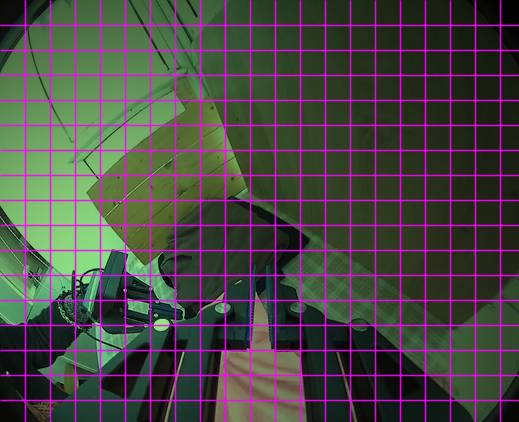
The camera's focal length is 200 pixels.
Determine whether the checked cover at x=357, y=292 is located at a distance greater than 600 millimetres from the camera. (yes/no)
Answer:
no
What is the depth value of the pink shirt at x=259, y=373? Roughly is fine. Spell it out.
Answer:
two hundred twelve millimetres
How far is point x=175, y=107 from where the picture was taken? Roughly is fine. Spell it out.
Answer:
four hundred fifty-four millimetres
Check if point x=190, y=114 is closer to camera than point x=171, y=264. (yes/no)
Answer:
no
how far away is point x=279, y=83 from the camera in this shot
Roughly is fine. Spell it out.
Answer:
two hundred seven millimetres
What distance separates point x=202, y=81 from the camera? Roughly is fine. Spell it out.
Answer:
four hundred twenty-eight millimetres
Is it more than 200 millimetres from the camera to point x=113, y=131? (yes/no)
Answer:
yes
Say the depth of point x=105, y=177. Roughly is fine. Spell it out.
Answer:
three hundred ninety-seven millimetres
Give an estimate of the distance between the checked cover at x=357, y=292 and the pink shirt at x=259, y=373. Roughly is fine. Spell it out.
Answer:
one hundred eighty-four millimetres
